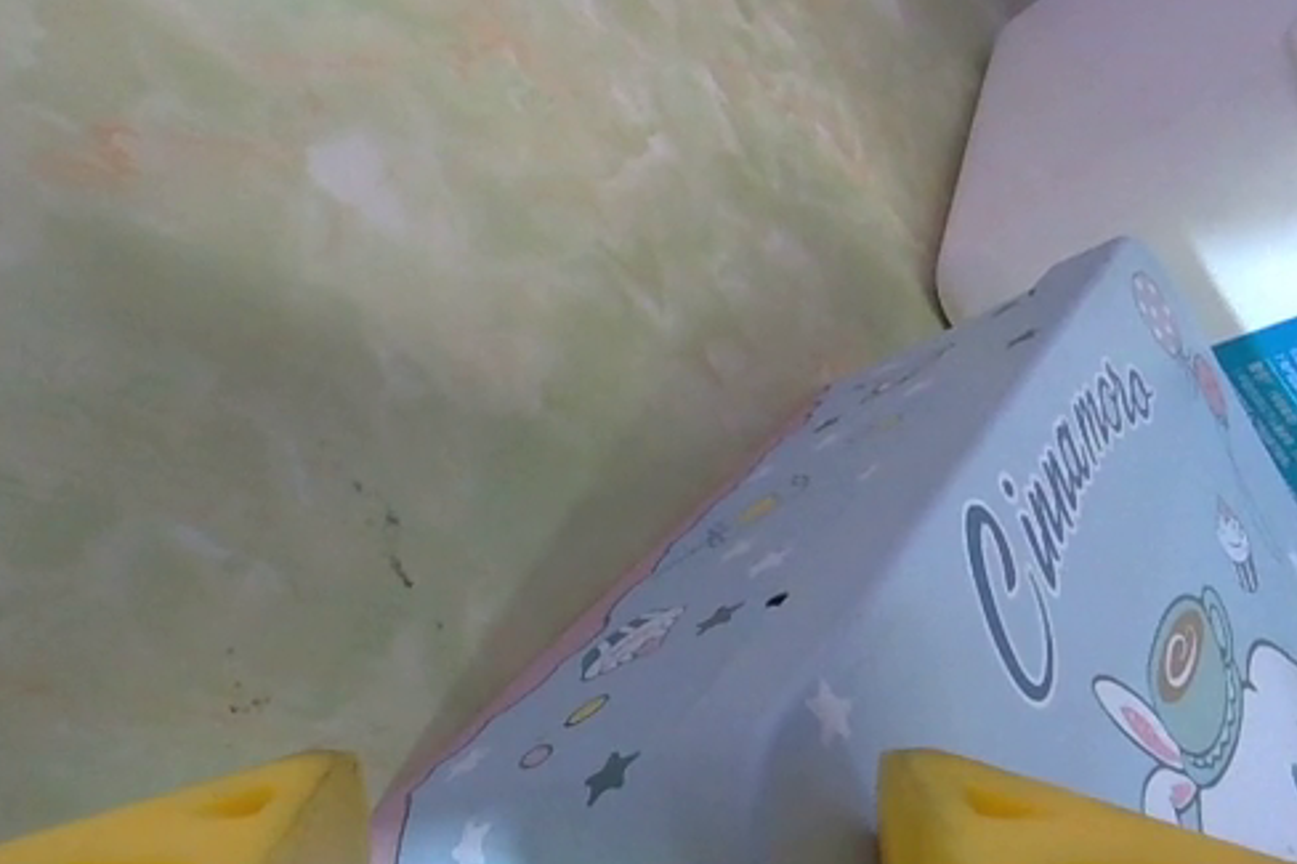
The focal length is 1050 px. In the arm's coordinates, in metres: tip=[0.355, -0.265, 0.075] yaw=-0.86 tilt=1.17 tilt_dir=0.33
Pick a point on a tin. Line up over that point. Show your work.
Tin: pixel (814, 684)
Where the gripper would land: (612, 740)
Gap right in the image ≈ 0.012 m
Gap up in the image ≈ 0.005 m
Image right, in the arm's axes = (cos(yaw), sin(yaw)) = (cos(-0.86), sin(-0.86)) = (0.652, -0.758)
Image up, in the arm's axes = (-sin(yaw), cos(yaw)) = (0.758, 0.652)
Move = gap right * image right + gap up * image up = 0.012 * (0.652, -0.758) + 0.005 * (0.758, 0.652) = (0.012, -0.006) m
New position = tip + move = (0.355, -0.265) + (0.012, -0.006) = (0.367, -0.271) m
Length of the move = sqrt(0.012^2 + (-0.006)^2) = 0.013 m
Lined up already (within 0.02 m)? 0.013 < 0.02, so yes
